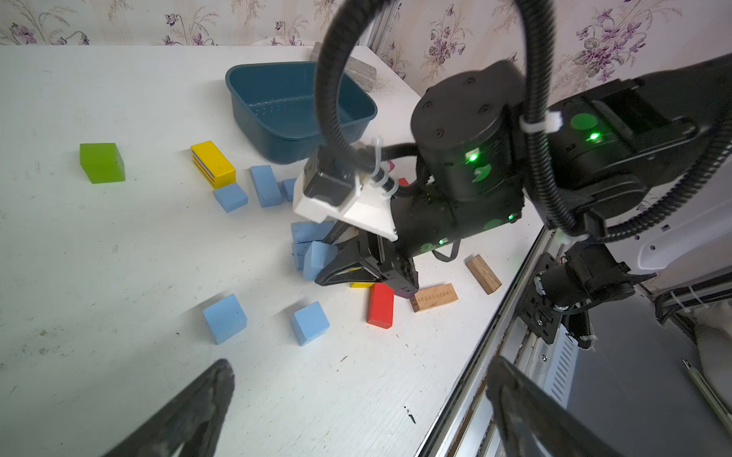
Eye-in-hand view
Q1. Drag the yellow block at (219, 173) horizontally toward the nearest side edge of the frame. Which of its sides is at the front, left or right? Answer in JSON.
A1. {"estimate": "left"}

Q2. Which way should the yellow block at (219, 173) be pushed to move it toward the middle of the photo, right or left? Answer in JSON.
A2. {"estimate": "right"}

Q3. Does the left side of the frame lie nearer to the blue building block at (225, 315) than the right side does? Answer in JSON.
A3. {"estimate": "yes"}

